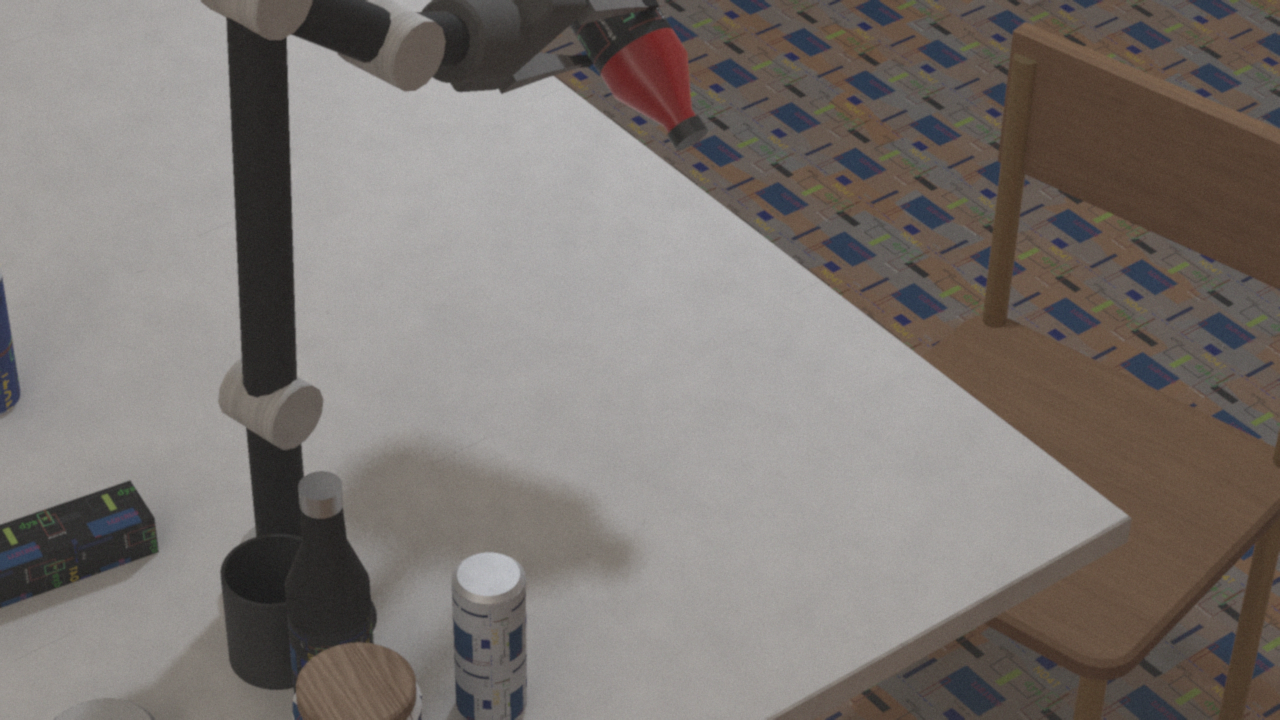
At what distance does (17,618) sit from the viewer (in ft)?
7.097

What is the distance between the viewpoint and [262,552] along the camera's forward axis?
2.120 meters

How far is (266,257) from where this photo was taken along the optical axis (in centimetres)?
198.8

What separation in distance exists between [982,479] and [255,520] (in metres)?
0.593

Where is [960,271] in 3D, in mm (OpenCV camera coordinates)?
(463, -128, 4086)

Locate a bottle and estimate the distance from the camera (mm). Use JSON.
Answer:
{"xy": [325, 577], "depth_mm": 1968}

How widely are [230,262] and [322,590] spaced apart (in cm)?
61.5

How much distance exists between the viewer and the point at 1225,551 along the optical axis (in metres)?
2.959

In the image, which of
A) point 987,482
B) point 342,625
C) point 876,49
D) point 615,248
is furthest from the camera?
point 876,49

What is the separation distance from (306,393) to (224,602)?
0.167 metres

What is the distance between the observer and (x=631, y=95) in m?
2.221

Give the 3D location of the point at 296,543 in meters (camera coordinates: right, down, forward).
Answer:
(-0.257, 0.137, 2.114)

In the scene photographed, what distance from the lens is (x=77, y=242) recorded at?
8.315 feet

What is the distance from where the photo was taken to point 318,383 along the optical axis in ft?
7.832

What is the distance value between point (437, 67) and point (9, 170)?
0.773m

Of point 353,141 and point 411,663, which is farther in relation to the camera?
point 353,141

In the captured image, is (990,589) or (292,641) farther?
(990,589)

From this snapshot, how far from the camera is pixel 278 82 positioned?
1.909 metres
